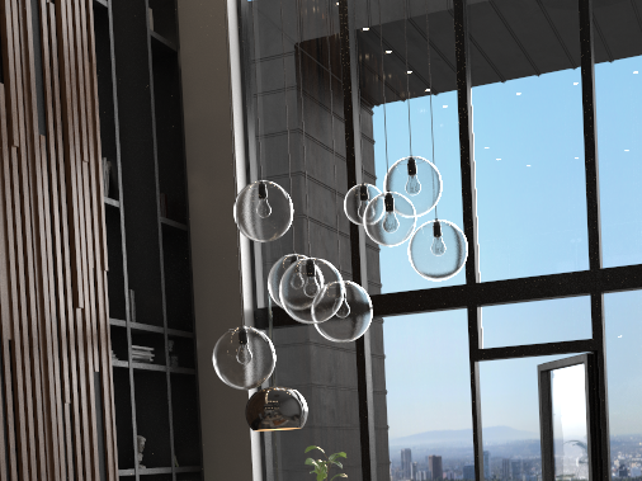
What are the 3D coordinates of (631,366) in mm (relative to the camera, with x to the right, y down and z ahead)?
(2112, 844, 7625)

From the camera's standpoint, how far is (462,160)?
323 inches

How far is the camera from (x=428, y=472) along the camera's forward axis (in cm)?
803

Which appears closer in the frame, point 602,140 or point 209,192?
point 602,140

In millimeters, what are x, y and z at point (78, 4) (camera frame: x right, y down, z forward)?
(-1522, -1430, 7451)

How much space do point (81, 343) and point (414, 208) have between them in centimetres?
344

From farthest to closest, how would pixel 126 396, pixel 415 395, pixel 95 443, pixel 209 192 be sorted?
pixel 209 192, pixel 415 395, pixel 126 396, pixel 95 443

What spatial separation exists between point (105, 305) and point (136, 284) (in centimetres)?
112

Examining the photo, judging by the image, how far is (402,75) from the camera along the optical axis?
8.61 metres

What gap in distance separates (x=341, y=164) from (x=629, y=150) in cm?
208

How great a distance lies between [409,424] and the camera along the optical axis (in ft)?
26.7

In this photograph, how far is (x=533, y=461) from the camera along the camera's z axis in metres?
25.0

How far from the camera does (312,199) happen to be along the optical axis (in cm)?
873

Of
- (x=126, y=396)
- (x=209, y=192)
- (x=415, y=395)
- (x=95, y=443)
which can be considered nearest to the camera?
(x=95, y=443)

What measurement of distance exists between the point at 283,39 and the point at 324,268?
5.20 meters

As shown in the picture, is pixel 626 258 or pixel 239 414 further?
pixel 239 414

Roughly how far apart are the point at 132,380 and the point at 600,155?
3548mm

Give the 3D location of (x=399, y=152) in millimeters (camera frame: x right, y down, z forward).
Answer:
(568, -613, 8521)

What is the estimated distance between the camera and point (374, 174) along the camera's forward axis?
8.56 m

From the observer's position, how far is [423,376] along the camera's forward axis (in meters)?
8.17

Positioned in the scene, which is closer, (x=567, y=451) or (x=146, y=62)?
(x=567, y=451)

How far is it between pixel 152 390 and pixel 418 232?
162 inches

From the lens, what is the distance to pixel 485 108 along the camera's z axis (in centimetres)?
833
